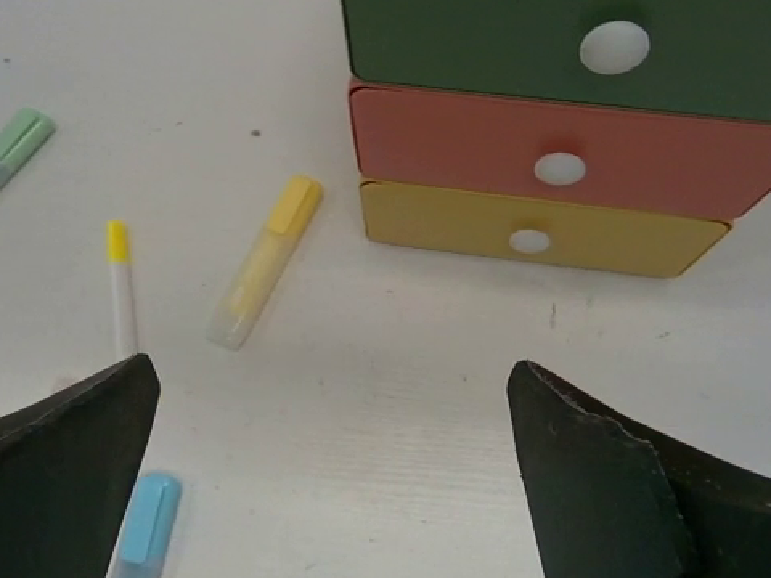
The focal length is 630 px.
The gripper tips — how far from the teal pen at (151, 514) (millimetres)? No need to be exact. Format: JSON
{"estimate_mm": 227}
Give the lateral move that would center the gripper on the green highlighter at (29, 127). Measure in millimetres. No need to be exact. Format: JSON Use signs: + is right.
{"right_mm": -219}
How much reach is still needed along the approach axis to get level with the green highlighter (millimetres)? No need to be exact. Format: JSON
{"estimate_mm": 281}
